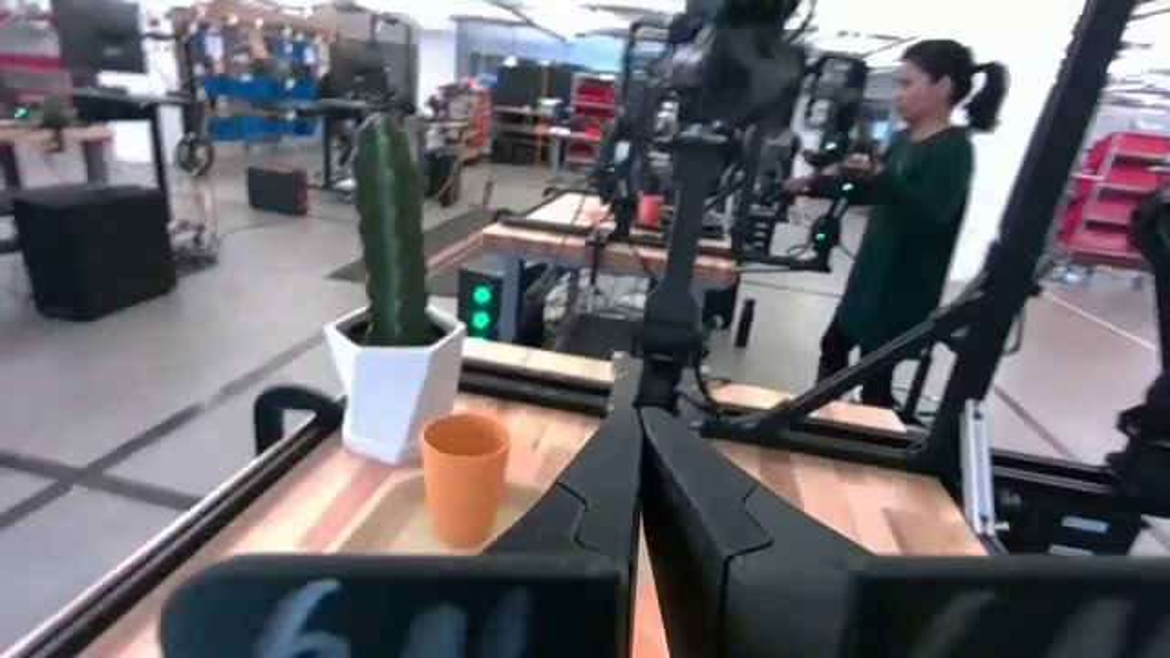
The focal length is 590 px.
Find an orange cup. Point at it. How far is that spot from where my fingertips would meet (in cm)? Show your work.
Where the fingertips would meet: pixel (643, 437), depth ≈ 11.0 cm
Orange cup: pixel (465, 437), depth ≈ 54.3 cm
Ahead = object depth − fingertip depth = 54.3 − 11.0 = 43.3 cm
Right of the fingertips ≈ -12.4 cm
Down from the fingertips ≈ 7.6 cm
Total distance = √(ahead² + right² + down²) = √(43.3² + (-12.4)² + 7.6²) = 45.7 cm
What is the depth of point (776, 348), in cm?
338.9
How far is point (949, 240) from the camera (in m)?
1.71
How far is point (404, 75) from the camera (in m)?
5.17
